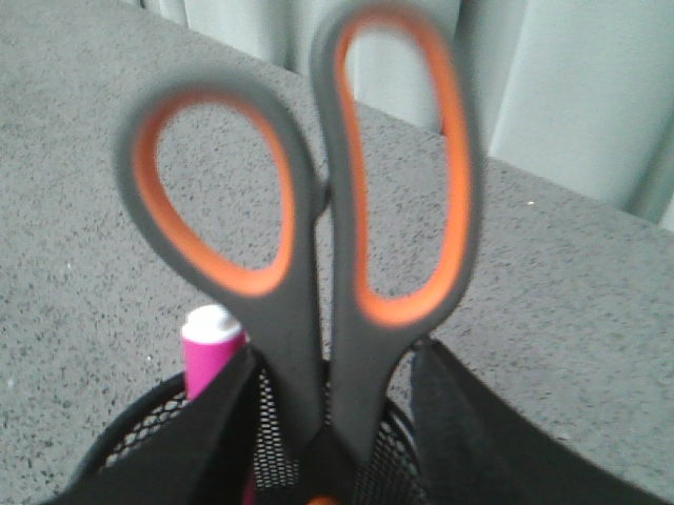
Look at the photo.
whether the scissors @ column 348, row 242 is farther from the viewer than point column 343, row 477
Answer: no
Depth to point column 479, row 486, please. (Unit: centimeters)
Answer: 7
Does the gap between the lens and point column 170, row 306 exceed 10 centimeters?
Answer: yes
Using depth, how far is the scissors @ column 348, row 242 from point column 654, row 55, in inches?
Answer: 10
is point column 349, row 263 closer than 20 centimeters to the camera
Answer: yes
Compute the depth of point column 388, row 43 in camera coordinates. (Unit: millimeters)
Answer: 358
